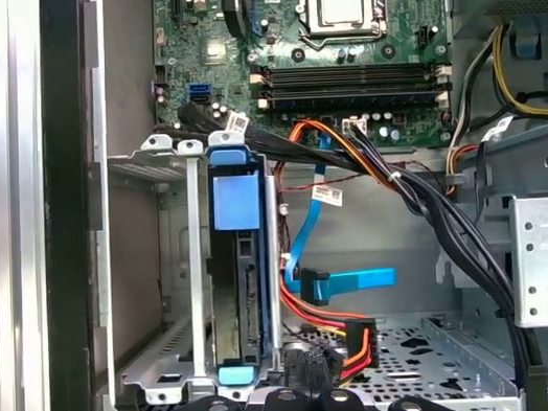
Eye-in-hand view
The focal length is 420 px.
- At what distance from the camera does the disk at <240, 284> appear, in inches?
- 8.1in.
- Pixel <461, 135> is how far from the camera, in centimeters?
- 32.9cm.
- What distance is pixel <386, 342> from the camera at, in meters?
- 0.307m.
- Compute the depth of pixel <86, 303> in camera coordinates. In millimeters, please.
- 186mm.
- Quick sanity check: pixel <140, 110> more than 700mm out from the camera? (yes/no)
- No.
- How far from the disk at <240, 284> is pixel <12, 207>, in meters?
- 0.273m.
